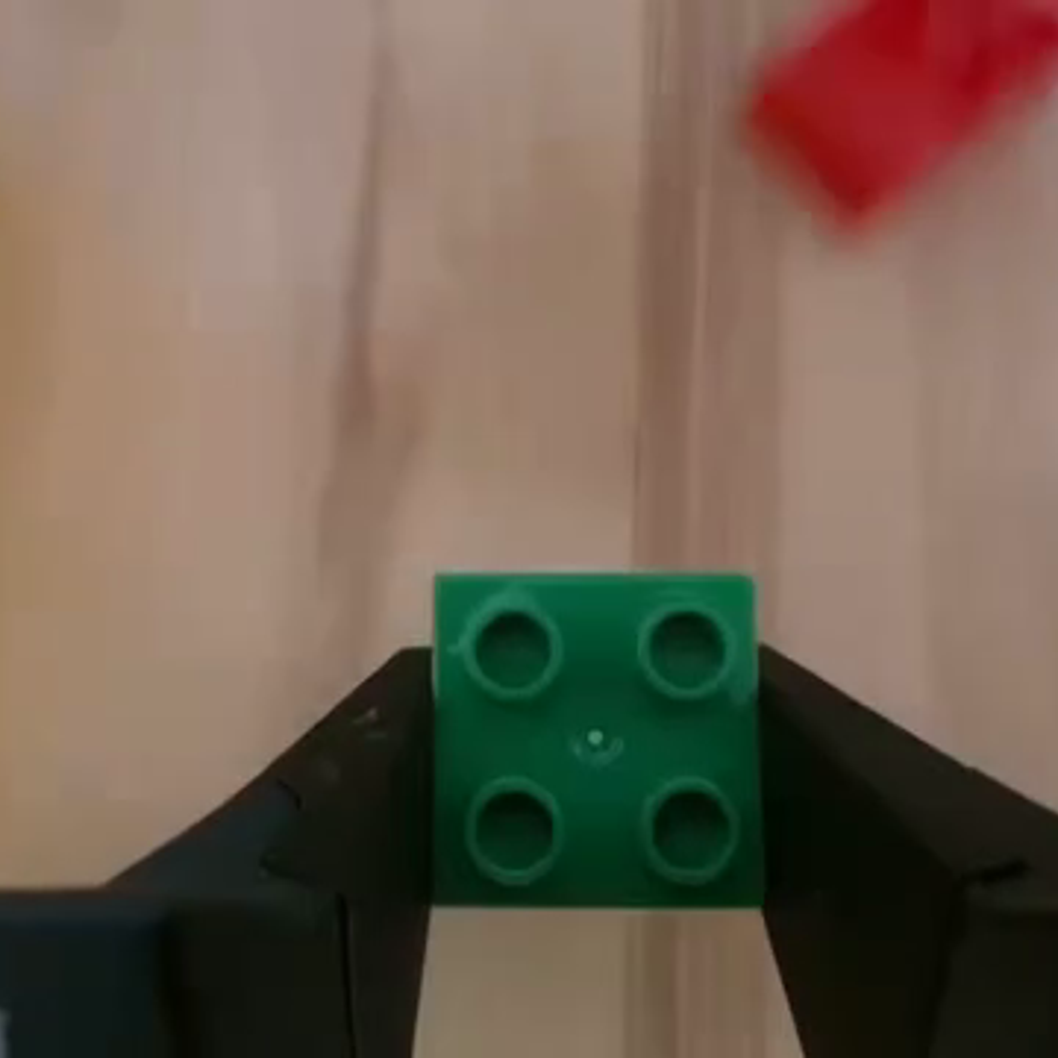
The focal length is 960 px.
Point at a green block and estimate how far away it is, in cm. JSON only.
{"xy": [595, 662], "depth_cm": 9.2}
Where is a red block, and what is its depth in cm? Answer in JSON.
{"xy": [915, 69], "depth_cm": 14.5}
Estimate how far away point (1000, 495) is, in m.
0.147
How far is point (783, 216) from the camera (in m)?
0.157
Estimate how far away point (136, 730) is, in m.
0.132
